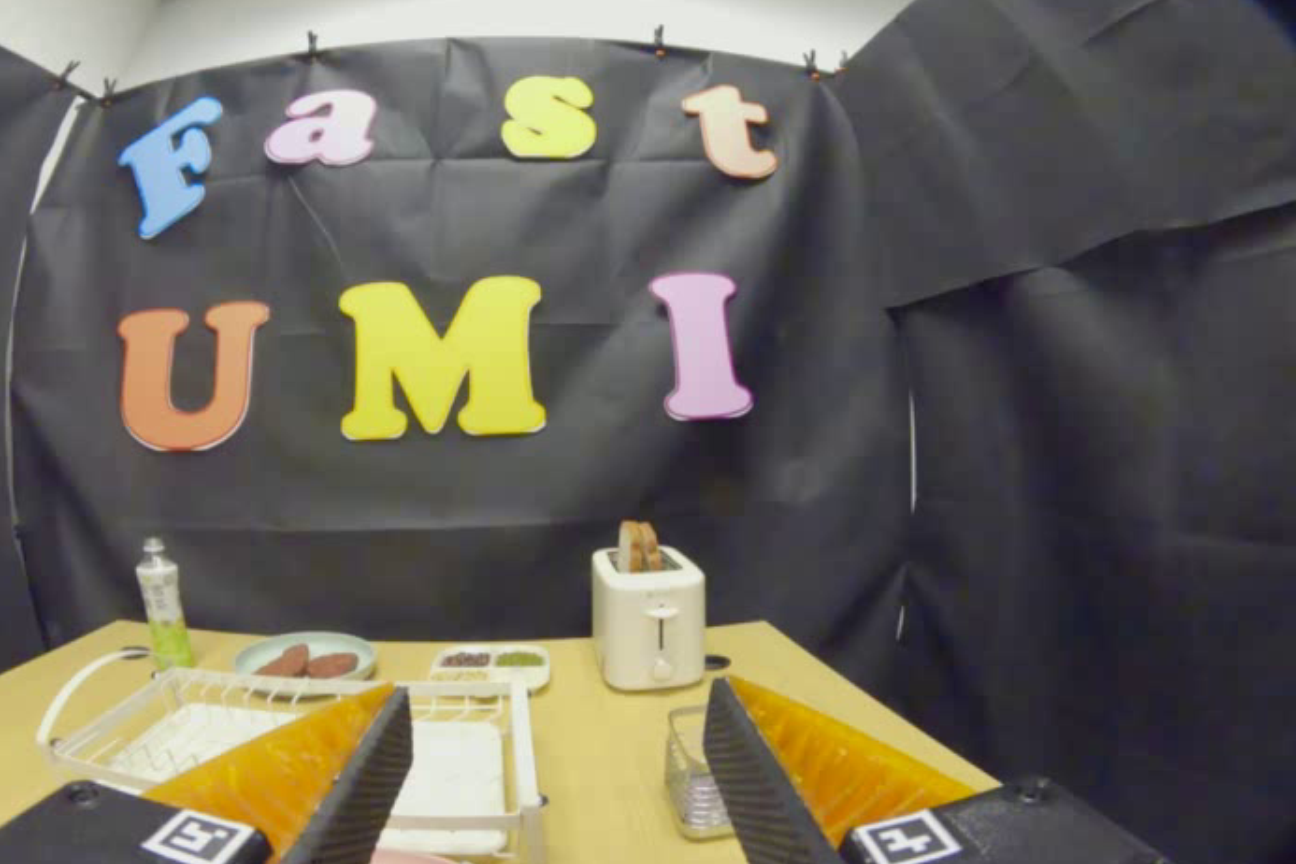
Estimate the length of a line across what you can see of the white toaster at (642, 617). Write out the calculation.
True size: about 12.7 cm
Opposite edges: (593, 619), (703, 616)
Apparent size = sqrt((703 - 593)^2 + (619 - 616)^2) = 110 px
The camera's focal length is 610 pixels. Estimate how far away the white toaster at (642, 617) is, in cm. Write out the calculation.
Distance = focal length * true size / apparent size = 610 * 12.7 / 110 = 70.4 cm
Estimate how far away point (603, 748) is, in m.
0.514
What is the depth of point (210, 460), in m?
0.904
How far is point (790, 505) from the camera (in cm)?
99.2
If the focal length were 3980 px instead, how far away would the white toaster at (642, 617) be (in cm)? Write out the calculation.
Distance = focal length * true size / apparent size = 3980 * 12.7 / 110 = 459.5 cm
